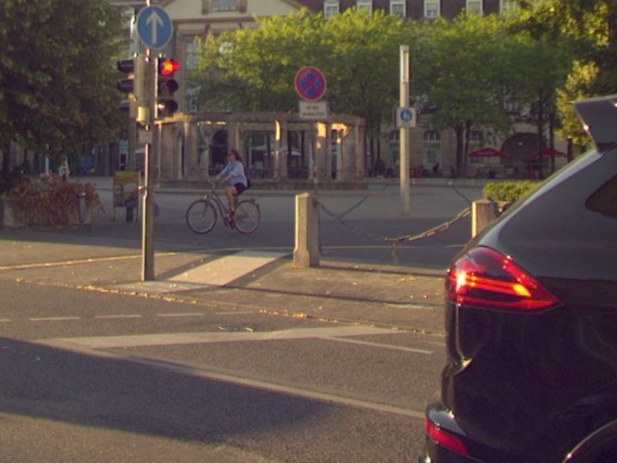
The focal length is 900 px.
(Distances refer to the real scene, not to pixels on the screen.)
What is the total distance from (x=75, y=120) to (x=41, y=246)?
332 cm

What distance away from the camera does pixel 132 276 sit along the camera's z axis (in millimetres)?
12944

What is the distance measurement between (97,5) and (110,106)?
228cm

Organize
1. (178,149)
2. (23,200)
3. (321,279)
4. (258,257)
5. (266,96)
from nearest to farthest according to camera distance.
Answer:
(321,279) → (258,257) → (23,200) → (178,149) → (266,96)

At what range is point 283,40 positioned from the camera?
213 feet

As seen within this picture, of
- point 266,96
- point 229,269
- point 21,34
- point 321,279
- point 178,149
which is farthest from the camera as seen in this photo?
point 266,96

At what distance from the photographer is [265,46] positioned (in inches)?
2529

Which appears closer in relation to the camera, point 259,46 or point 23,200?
point 23,200

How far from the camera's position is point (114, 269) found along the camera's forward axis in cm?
1363

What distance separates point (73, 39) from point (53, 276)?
964cm

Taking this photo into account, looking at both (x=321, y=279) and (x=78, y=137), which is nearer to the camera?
(x=321, y=279)

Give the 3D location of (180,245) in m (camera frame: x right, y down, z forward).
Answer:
(-2.45, 0.26, 17.03)

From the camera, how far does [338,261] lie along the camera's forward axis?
14.5m

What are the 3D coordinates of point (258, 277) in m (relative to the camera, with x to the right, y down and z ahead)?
(-0.74, 0.62, 12.78)

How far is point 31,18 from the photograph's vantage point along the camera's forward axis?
18.6 m

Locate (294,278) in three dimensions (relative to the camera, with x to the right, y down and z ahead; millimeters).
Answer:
(-229, 617, 12588)

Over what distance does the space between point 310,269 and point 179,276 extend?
190cm

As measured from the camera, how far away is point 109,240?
17.7 metres

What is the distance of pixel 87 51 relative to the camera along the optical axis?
20.0m

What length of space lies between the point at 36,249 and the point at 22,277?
3.71m

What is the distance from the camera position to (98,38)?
20056 mm

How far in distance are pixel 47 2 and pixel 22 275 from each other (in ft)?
24.3

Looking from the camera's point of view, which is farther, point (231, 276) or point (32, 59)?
point (32, 59)
